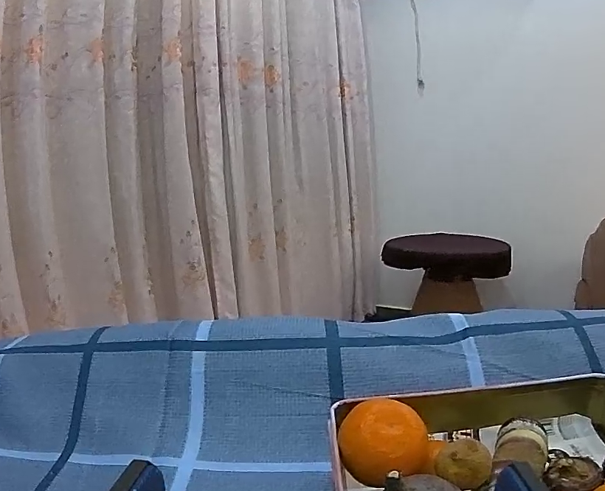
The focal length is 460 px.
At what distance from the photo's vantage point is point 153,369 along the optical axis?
1.103ft

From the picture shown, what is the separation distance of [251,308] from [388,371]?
57.34 inches

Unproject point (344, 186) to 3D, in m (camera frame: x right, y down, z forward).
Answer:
(0.212, -0.306, 2.307)

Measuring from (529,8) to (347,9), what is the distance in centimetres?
97.5

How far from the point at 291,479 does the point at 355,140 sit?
2255mm

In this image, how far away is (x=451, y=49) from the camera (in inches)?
89.70

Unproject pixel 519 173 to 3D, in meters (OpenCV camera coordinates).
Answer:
(1.139, -0.430, 2.229)

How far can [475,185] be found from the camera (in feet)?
7.775

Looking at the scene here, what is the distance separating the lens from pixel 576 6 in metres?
1.849

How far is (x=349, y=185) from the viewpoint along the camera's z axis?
2.347 meters

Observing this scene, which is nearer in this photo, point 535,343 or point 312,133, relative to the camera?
point 535,343

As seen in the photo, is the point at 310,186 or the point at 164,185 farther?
the point at 310,186

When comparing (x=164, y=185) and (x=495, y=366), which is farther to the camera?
(x=164, y=185)

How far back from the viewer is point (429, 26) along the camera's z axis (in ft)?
7.586

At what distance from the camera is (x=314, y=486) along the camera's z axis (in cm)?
24.5

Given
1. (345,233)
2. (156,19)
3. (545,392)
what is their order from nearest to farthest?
(545,392), (156,19), (345,233)

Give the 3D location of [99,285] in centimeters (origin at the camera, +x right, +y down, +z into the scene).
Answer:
(-56.9, 9.1, 118.1)

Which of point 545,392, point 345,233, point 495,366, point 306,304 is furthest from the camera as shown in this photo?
point 345,233

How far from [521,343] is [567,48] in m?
2.320

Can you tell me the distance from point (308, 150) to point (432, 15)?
114.4cm

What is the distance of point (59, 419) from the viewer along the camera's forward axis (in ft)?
1.013

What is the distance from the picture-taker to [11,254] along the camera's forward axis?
0.931m

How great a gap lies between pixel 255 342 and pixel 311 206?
71.35 inches
